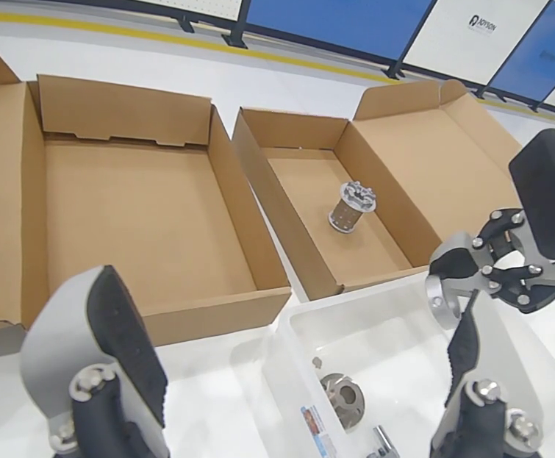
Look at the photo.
1. From the camera, how far is the bin at column 397, row 336? Measure in inches.
17.0 in
2. Okay, the point at column 312, row 334 versus the point at column 442, row 258: which one's closer to the camera?
the point at column 442, row 258
3. If I drew a straight line from the bin at column 397, row 336 to the point at column 520, row 28, how long would it be? Measure in inches.
119.5 in
4. I'm wondering how far the point at column 312, row 334 is from the point at column 475, row 245. Measure in inches.
6.7 in
5. the point at column 94, row 84 or the point at column 520, row 28 nearer to camera
the point at column 94, row 84
6. Now find how far the point at column 442, row 258 is from the point at column 17, row 244. Measure in inches.
13.7 in
